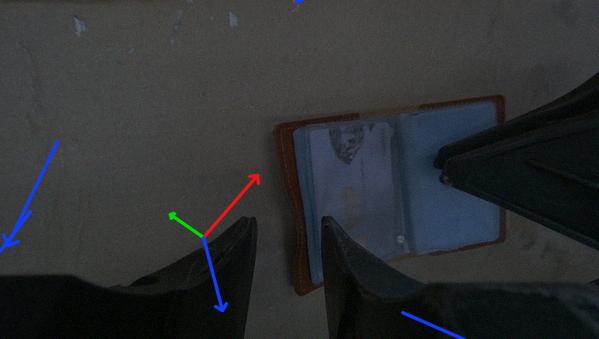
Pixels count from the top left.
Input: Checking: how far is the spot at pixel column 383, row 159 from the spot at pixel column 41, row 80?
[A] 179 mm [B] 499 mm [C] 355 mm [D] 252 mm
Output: A
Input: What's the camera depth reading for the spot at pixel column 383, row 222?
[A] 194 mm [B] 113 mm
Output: A
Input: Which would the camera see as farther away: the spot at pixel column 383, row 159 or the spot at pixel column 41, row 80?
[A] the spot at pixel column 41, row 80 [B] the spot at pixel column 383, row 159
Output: B
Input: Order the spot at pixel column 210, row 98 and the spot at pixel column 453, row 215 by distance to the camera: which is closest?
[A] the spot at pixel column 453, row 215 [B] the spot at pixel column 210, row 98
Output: B
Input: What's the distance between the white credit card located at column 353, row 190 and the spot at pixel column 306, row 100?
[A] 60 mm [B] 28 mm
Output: A
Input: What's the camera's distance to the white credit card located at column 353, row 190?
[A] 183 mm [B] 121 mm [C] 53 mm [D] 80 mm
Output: A
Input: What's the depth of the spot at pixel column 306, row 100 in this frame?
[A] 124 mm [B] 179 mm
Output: B
